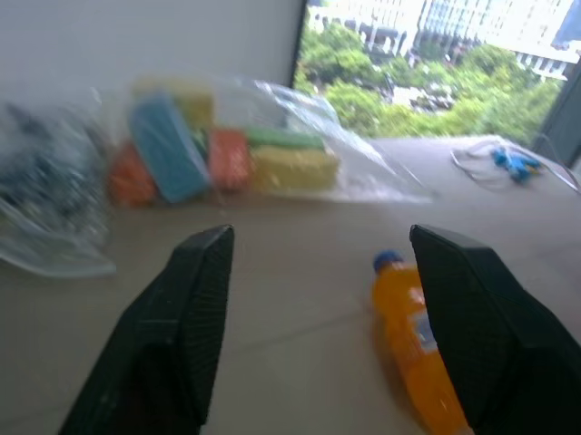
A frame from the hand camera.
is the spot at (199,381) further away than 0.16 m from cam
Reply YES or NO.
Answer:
NO
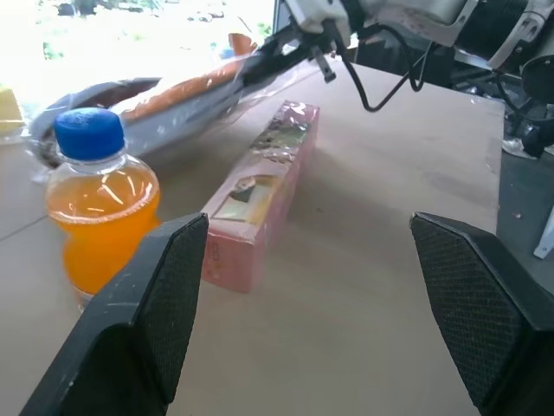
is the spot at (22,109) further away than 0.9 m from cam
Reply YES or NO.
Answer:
NO
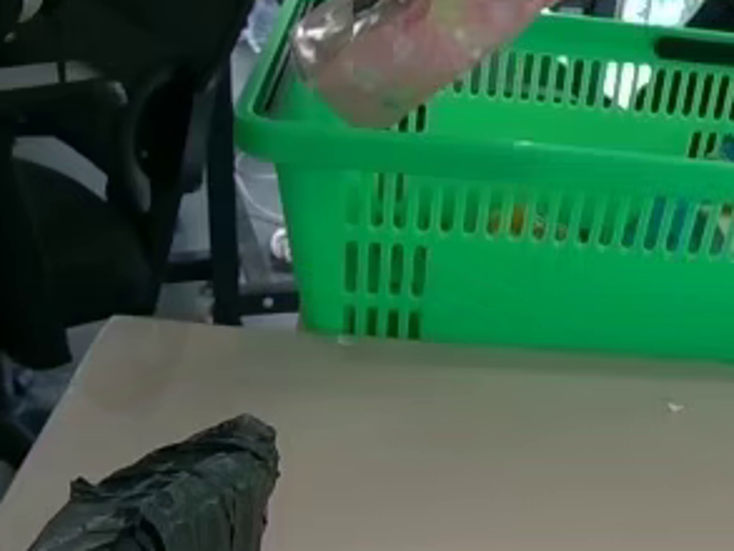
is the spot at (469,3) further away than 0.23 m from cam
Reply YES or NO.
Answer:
YES
